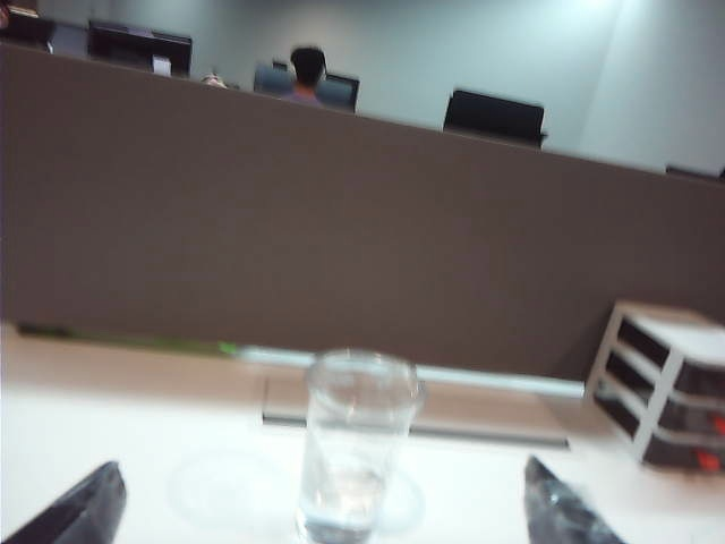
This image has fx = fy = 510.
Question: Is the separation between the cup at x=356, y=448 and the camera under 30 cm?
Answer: No.

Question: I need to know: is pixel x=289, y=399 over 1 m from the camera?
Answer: No.

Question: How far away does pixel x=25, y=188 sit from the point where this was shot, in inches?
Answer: 22.6 in.

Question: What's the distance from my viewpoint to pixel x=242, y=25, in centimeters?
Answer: 383.0 cm.

